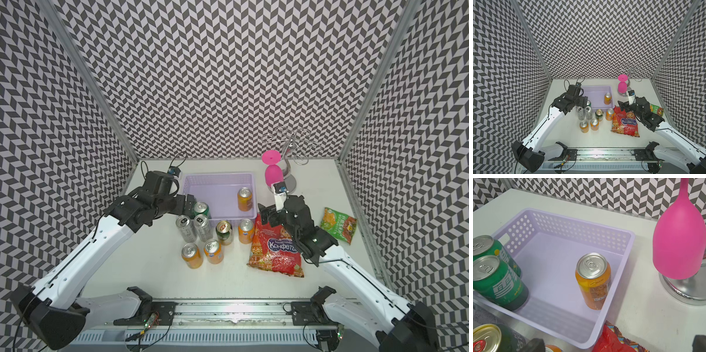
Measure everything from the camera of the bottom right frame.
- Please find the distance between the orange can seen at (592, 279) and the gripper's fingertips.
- 17.2 centimeters
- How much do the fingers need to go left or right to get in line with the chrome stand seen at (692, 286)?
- Right 18.3 centimeters
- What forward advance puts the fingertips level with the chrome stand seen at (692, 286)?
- 21.5 centimeters
